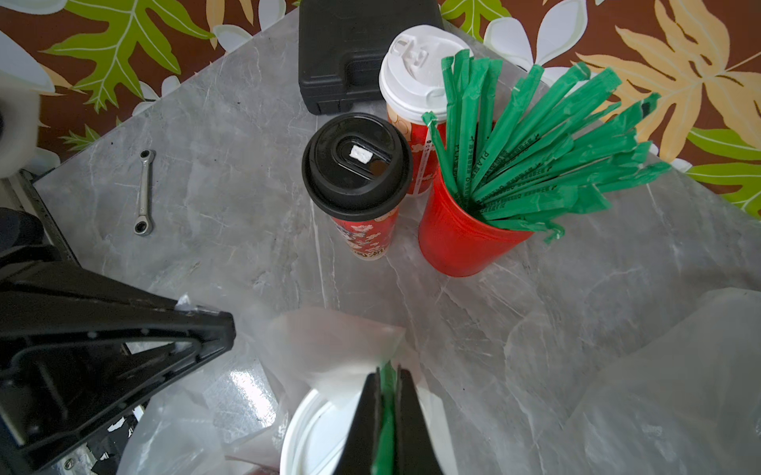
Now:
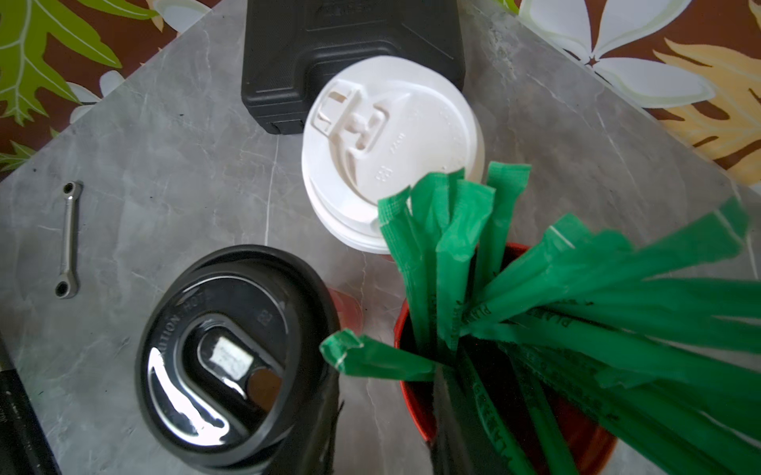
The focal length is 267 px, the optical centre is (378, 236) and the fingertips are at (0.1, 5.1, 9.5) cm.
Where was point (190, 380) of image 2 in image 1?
[341, 161]
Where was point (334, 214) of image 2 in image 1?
[403, 97]
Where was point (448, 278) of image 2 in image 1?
[468, 110]
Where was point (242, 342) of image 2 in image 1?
[366, 147]
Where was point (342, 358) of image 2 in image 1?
[430, 122]
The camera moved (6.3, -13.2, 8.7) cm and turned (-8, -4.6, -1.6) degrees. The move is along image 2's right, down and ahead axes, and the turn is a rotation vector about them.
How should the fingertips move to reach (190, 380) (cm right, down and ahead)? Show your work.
Same point in image 1: (341, 161)
Lens distortion: small
Without the rotation = (341, 161) rotated by (8, 4.6, 1.6) degrees = (364, 119)
Parallax in y = 119 − 380 = -261 px
Pixels from centre = 119 − 236 = -117 px
Depth = (focal length × move down − pixels from centre × move ahead) / parallax = (267 × (-13.2) − (-117) × 8.7) / (-261) = (-3524.4 − (-1017.9)) / (-261) = -2506.5 / (-261) = 9.6 cm
Right of the camera ≈ -6.8 cm
Down from the camera ≈ 4.8 cm
From the fingertips = (right, down, depth) − fingertips = (-6.8, 4.8, 9.6) − (0.1, 5.1, 9.5) = (-6.9, -0.3, 0.1) cm
Between the fingers? no
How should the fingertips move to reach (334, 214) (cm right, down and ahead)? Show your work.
Same point in image 1: (403, 97)
Lens distortion: small, but non-square pixels can throw off triangulation
Depth by eye ≈ 12.2 cm
Right of the camera = (x − centre x) × depth / focal length = (334 − 378) × 12.2 / 267 = -2.0 cm
Down from the camera = (y − centre y) × depth / focal length = (214 − 236) × 12.2 / 267 = -1.0 cm
From the fingertips = (right, down, depth) − fingertips = (-2.0, -1.0, 12.2) − (0.1, 5.1, 9.5) = (-2.1, -6.1, 2.7) cm
Between the fingers? no
